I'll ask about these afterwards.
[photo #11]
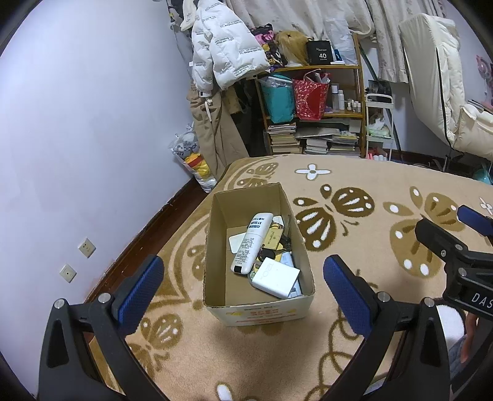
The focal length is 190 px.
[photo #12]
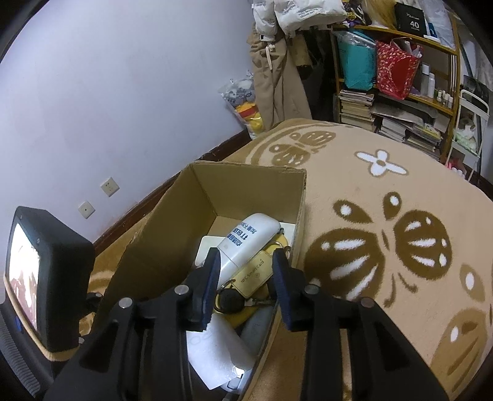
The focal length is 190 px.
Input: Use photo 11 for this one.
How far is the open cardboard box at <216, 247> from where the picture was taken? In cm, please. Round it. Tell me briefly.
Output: About 33 centimetres from the camera.
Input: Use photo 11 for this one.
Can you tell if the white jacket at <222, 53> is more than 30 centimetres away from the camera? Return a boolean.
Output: True
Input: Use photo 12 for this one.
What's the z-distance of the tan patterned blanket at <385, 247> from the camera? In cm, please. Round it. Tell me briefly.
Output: 20 centimetres, roughly.
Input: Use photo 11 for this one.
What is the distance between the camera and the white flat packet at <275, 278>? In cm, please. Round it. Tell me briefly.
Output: I'd say 27 centimetres.
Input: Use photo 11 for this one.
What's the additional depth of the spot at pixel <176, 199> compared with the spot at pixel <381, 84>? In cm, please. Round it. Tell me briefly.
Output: Roughly 61 centimetres.
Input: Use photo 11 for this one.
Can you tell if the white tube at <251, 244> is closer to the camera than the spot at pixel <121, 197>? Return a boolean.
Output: True
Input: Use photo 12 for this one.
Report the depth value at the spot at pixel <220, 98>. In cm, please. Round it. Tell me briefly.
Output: Its depth is about 104 centimetres.
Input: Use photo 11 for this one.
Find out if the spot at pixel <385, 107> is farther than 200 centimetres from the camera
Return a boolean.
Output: False
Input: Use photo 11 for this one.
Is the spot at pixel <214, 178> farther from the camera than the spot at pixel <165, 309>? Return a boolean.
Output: True
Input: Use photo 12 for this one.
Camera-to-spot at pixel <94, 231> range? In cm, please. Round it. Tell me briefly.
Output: Depth: 88 centimetres.
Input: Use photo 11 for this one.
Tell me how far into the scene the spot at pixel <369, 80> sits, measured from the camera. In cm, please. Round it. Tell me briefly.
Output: It's 88 centimetres away.
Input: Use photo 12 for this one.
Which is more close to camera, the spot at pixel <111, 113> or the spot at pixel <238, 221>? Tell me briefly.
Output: Going with the spot at pixel <238, 221>.
